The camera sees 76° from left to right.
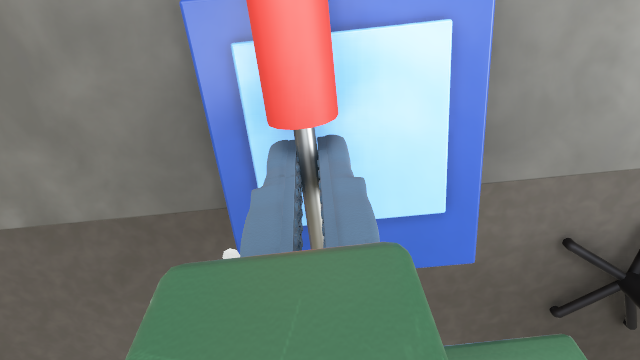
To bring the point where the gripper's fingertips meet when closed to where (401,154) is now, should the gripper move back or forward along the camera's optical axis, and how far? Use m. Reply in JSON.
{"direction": "forward", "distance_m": 0.040}

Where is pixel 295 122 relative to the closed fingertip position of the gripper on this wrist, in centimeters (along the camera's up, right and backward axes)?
(0.9, -0.4, 3.3)

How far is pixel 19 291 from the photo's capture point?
1259 mm

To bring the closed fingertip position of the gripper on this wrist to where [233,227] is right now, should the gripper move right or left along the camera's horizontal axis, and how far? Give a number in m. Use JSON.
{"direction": "left", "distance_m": 0.045}

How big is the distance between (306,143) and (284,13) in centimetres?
4.6

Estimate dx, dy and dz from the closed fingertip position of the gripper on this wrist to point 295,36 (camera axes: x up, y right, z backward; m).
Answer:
(0.034, -0.003, 0.044)

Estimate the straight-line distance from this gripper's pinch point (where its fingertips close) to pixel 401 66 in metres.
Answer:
0.063

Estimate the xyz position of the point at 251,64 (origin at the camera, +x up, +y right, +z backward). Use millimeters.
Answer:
(53, -31, -188)

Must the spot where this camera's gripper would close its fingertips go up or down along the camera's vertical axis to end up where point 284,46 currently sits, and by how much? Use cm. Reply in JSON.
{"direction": "up", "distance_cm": 3.1}

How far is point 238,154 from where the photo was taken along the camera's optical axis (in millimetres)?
211

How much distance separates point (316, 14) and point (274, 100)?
3.0 centimetres

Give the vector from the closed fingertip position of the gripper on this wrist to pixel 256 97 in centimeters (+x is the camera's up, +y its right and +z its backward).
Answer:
(2.9, -2.6, -2.6)

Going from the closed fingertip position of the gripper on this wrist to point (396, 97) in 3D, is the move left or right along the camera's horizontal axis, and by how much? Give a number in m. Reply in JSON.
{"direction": "right", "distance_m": 0.041}

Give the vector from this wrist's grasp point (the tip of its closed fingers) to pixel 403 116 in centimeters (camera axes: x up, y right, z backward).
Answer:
(2.1, 4.5, -3.1)

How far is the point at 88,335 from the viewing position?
1343mm

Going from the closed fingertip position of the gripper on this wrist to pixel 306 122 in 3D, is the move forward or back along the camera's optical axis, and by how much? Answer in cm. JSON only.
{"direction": "back", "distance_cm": 3.3}

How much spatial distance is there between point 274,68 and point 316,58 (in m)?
0.014

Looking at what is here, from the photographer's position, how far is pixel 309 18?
0.405 ft

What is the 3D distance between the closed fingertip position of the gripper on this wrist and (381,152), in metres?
0.053

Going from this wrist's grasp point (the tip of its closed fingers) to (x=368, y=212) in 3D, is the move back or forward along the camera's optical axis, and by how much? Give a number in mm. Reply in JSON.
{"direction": "back", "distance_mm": 56}
